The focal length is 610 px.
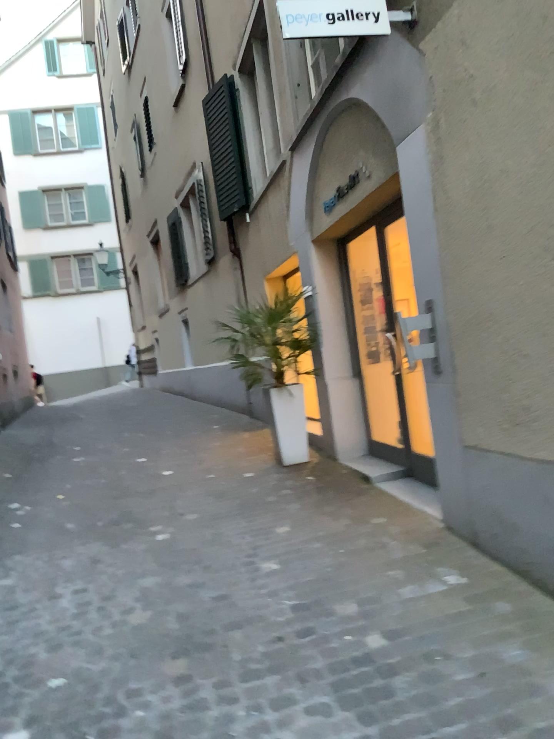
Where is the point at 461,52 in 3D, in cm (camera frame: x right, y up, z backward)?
(82, 137, -272)

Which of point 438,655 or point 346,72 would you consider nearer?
point 438,655

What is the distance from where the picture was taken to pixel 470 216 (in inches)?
110

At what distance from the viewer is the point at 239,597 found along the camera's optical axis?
2.91 m

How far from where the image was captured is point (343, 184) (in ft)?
14.5

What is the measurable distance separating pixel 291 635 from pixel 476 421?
4.30 feet

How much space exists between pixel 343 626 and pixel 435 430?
1.28 meters

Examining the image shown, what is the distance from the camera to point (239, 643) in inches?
98.3

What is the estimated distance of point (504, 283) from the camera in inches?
101

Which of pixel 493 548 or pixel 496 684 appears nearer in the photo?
pixel 496 684

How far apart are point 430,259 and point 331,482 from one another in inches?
84.1

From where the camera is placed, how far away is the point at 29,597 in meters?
3.21

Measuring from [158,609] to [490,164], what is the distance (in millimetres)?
2479

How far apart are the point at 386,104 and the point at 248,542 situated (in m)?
2.66

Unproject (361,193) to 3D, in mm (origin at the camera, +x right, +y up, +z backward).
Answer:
(558, 1102, -4035)

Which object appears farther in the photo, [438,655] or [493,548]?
[493,548]

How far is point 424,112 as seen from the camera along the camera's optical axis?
313cm

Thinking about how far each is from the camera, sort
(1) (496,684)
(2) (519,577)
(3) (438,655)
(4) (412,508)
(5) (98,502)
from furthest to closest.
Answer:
(5) (98,502) → (4) (412,508) → (2) (519,577) → (3) (438,655) → (1) (496,684)

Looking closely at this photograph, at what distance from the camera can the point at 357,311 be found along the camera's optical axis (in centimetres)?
489

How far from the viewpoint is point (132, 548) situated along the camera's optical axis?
3.76 metres

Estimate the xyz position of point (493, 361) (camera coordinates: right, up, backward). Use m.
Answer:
(0.97, 0.00, -2.75)

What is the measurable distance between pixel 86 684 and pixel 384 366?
10.2 ft

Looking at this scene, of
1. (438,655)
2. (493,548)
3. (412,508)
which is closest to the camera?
(438,655)
